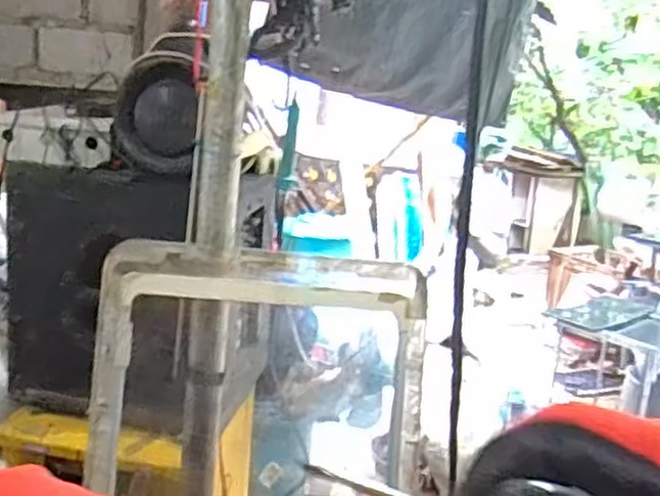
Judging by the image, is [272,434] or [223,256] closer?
[223,256]

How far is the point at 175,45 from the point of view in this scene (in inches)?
41.70

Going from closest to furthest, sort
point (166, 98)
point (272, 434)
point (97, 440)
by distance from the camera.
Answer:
point (97, 440) < point (166, 98) < point (272, 434)

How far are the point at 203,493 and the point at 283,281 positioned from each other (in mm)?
307

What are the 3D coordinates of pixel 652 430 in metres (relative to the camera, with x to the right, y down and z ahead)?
(0.081, 0.046, 0.197)

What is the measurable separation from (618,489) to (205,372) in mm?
768

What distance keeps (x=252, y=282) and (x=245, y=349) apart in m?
0.454

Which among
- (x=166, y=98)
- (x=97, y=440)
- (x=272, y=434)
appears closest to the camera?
(x=97, y=440)

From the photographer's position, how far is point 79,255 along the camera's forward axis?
114.5 cm

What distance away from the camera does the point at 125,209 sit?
1130mm

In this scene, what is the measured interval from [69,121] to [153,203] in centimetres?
21.2

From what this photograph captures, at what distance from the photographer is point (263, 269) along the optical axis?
87.9cm

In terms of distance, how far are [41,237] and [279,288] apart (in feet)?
1.597

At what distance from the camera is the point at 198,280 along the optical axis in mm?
864

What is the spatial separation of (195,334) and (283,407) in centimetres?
75.4

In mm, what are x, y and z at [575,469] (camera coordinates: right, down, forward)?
(64, 59, 202)

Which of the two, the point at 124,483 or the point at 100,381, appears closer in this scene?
the point at 100,381

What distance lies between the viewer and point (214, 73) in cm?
85.6

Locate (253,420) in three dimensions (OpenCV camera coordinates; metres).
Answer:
(-0.171, 0.380, 1.595)

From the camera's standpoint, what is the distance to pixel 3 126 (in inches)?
46.29

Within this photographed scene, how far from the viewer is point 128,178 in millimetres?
1118

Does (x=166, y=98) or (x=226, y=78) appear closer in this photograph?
(x=226, y=78)

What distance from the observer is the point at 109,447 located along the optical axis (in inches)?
33.06
